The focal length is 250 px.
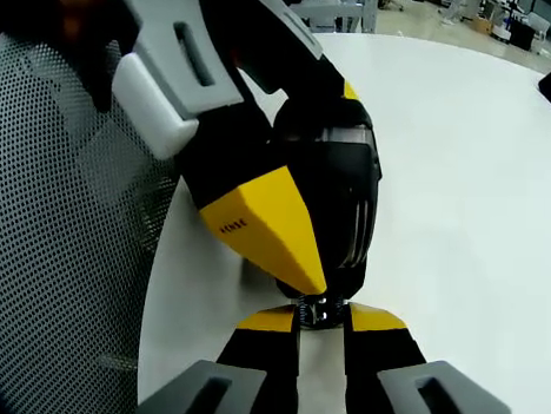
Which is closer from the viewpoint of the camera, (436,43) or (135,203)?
(135,203)

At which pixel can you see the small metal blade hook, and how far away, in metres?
[311,309], 0.113 metres

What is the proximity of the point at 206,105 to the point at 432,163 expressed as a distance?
18.4 cm

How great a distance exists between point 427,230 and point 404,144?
83 millimetres

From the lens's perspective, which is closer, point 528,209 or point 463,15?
point 528,209

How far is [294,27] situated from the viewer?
10.9cm

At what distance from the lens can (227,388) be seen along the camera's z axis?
0.057m

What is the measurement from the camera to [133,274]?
167 millimetres

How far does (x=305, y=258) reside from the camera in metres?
0.081

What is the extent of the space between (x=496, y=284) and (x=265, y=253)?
0.156 meters

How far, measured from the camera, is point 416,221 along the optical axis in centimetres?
15.0

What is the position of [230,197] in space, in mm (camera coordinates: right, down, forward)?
(-13, -3, 71)

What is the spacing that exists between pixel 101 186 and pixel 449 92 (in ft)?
1.217

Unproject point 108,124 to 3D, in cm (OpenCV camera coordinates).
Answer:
(-14.0, -6.3, 16.4)

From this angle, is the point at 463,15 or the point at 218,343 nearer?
the point at 218,343

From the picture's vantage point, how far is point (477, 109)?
20.6cm

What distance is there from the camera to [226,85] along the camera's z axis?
70 mm

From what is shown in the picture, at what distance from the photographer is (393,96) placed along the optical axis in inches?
9.00
